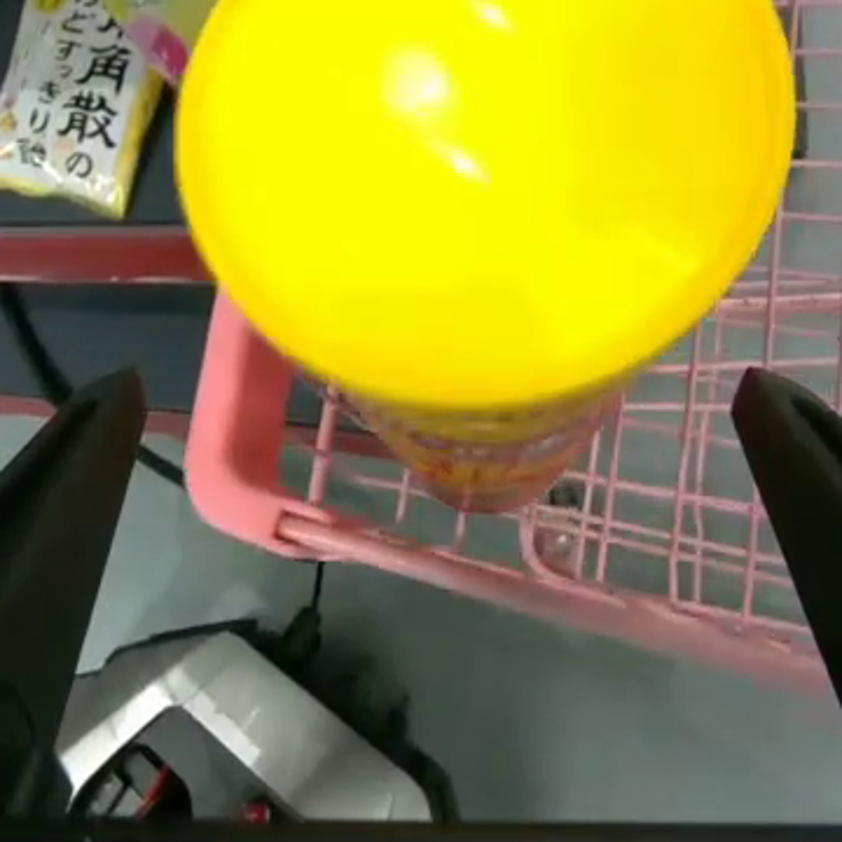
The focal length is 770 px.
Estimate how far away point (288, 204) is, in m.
0.085
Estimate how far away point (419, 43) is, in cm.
8.2
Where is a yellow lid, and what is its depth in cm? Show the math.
Position in the image: (487, 162)
Endpoints: (183, 205), (775, 205)
Span in the image = 775 - 183 = 592 px
Real span ≈ 6.6 cm
Depth = focal length * real span / span in the image = 770 * 6.6 / 592 = 8.6 cm
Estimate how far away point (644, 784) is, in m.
0.803
